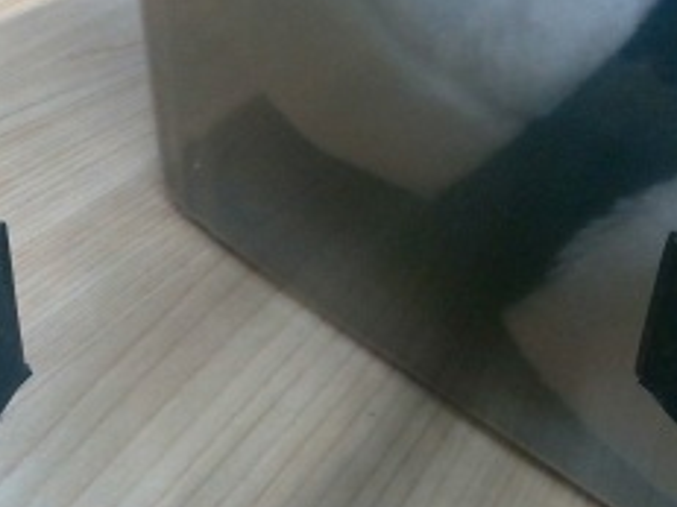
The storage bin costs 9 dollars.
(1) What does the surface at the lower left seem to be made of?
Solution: Wood, or a wood-look material
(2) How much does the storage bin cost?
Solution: The storage bin costs 9 dollars.
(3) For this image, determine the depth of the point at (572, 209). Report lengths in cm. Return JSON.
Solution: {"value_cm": 10.5}
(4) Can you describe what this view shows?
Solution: A blurry close-up shows the corner of a glossy, dark grey object with pale, rounded patches on or behind its surface. It rests on a light surface with visible grain. Dark gripper tips poke in at the left and right edges.
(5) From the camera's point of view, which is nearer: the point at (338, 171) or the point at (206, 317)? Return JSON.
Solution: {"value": "point at (338, 171)"}
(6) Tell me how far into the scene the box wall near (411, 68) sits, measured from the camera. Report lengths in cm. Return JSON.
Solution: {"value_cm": 10.0}
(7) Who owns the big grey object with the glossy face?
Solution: The photo can't tell me that.
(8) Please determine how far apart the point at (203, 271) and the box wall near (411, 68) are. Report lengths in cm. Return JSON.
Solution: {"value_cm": 9.4}
